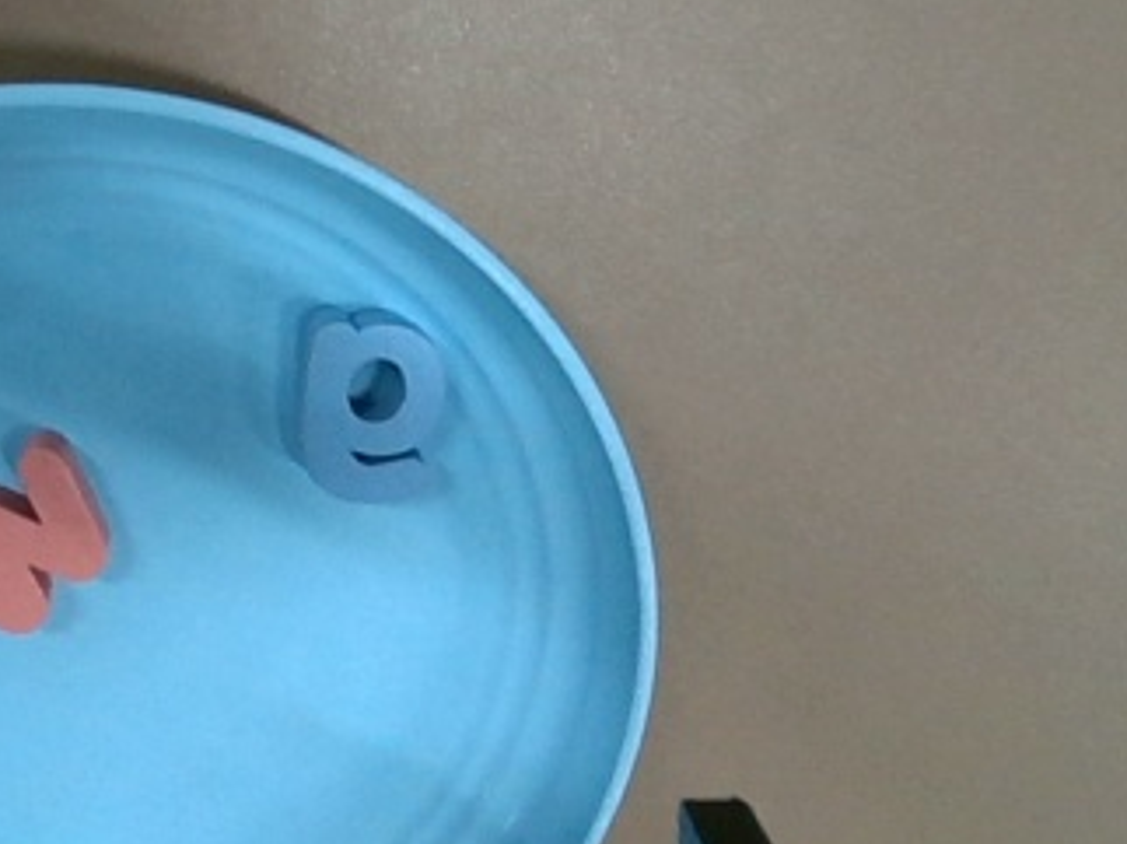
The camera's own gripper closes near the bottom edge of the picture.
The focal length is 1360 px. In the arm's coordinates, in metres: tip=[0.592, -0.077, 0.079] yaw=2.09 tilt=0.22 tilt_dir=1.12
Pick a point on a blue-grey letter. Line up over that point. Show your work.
Blue-grey letter: pixel (369, 397)
Where the gripper would land: (249, 540)
Gap right in the image ≈ 0.021 m
Gap up in the image ≈ 0.026 m
Image right, in the arm's axes = (cos(yaw), sin(yaw)) = (cos(2.09), sin(2.09)) = (-0.496, 0.868)
Image up, in the arm's axes = (-sin(yaw), cos(yaw)) = (-0.868, -0.496)
Move = gap right × image right + gap up × image up = 0.021 × (-0.496, 0.868) + 0.026 × (-0.868, -0.496) = (-0.033, 0.005) m
Target = tip + move = (0.592, -0.077) + (-0.033, 0.005) = (0.559, -0.072) m
Distance to move = √((-0.033)² + 0.005²) = 0.033 m
Lined up already (within 0.02 m)? 0.033 ≥ 0.02, so no
